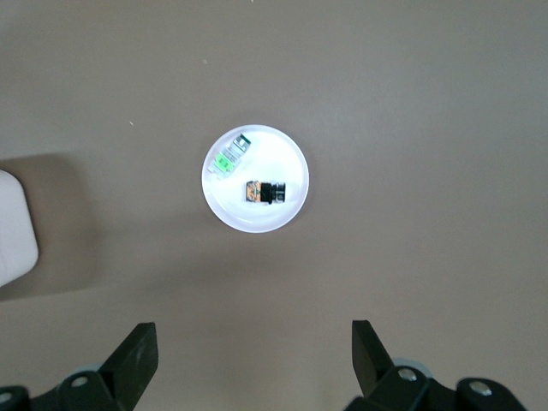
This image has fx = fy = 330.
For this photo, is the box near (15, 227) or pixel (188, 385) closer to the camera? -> the box near (15, 227)
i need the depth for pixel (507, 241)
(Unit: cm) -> 59.2 centimeters
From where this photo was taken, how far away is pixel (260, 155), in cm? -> 58.1 centimeters
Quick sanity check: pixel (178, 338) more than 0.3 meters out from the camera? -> yes
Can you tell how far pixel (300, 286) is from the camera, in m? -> 0.611 meters
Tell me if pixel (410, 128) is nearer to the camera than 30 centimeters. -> no
